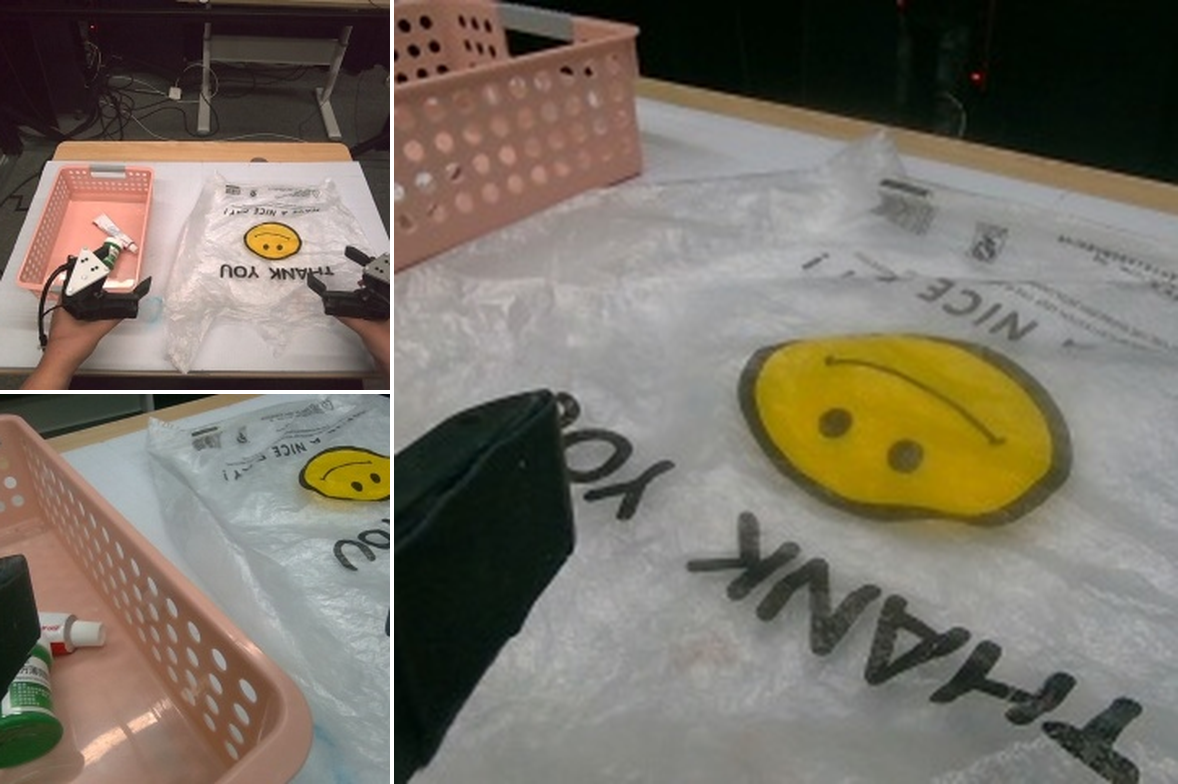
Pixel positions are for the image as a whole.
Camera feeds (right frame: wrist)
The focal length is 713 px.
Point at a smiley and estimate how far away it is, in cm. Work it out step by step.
Pixel: (901, 426)
Endpoints: (747, 420), (1063, 433)
Size in the image = √((1063 − 747)² + (433 − 420)²) = 316 px
Real size ≈ 11.0 cm
Depth = focal length × real size / size in the image = 713 × 11.0 / 316 = 24.8 cm
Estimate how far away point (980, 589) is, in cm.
19.7
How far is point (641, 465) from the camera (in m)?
0.24
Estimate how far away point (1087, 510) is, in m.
0.22
